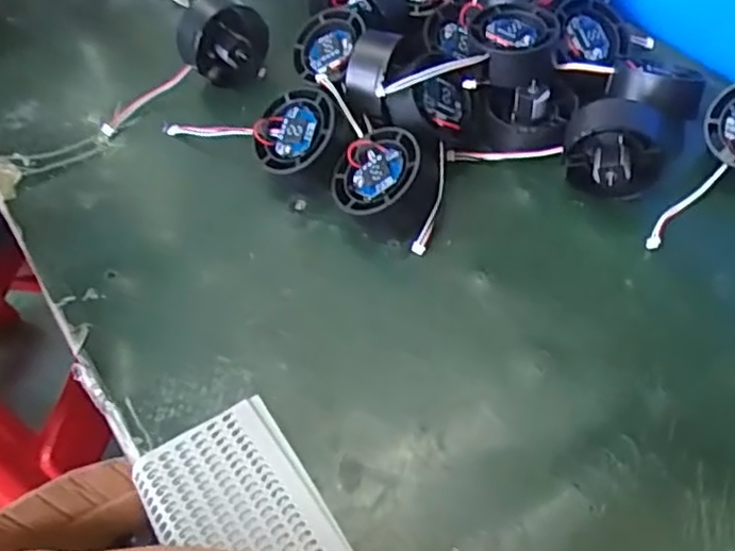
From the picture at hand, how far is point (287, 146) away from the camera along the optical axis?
1.328 ft

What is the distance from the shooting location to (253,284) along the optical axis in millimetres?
382

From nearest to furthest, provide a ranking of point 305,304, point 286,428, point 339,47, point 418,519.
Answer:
point 418,519
point 286,428
point 305,304
point 339,47

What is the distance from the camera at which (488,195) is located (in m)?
0.408

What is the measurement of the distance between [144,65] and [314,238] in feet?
0.860

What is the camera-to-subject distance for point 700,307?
0.346 m

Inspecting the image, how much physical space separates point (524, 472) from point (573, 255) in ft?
0.421

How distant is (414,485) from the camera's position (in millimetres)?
303

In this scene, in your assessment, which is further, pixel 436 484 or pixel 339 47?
pixel 339 47

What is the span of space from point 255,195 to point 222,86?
0.101 meters

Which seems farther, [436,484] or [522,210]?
[522,210]

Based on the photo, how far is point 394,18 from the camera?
0.455 m

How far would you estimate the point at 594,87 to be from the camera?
1.389ft

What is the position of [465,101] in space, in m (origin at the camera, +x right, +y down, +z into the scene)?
(0.058, -0.103, 0.416)

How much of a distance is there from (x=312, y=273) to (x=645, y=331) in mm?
174

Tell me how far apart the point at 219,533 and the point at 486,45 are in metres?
0.290

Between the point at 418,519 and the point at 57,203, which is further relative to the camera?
the point at 57,203

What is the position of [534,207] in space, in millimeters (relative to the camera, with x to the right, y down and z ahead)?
(95, -38, 398)

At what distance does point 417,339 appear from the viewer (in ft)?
1.152

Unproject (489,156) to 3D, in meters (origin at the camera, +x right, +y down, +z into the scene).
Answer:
(0.073, -0.070, 0.417)

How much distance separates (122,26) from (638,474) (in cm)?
50.8

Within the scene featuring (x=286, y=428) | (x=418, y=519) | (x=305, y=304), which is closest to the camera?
(x=418, y=519)

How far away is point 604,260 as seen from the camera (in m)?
0.369
